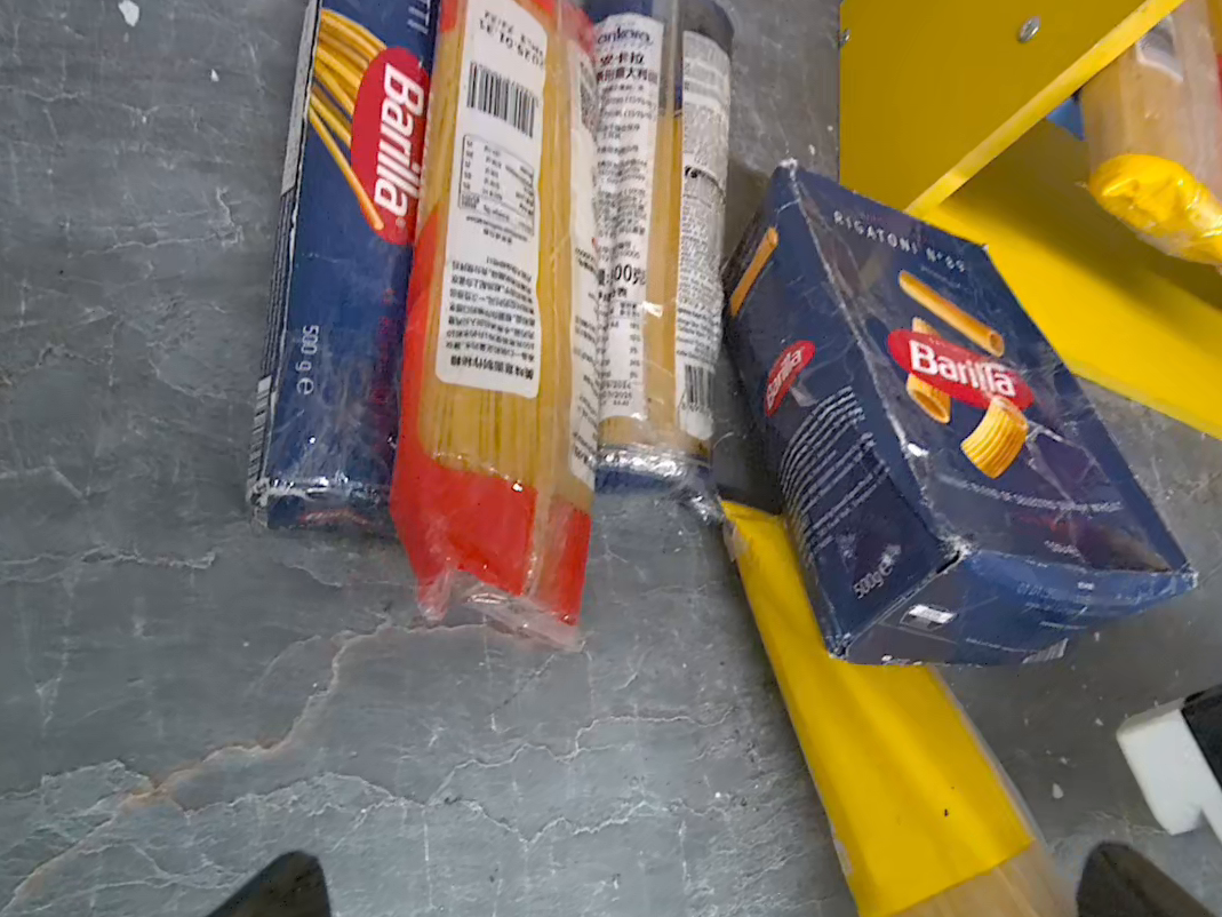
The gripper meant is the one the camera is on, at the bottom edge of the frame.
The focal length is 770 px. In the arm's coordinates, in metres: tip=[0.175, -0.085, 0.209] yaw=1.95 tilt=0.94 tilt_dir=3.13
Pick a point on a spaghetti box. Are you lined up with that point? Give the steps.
Spaghetti box: at (977, 534)
Going straight down, the gripper lands at: (416, 835)
Offset right in the image: about 0.156 m
Offset up in the image: about 0.090 m
Image right, in the arm's axes = (cos(yaw), sin(yaw)) = (cos(1.95), sin(1.95)) = (-0.370, 0.929)
Image up, in the arm's axes = (-sin(yaw), cos(yaw)) = (-0.929, -0.370)
Move = offset right * image right + offset up * image up = 0.156 * (-0.370, 0.929) + 0.090 * (-0.929, -0.370) = (-0.141, 0.112) m
New position = tip + move = (0.175, -0.085) + (-0.141, 0.112) = (0.034, 0.027) m
Distance to move = sqrt((-0.141)^2 + 0.112^2) = 0.180 m
Lined up (within 0.02 m)? 0.180 >= 0.02, so no
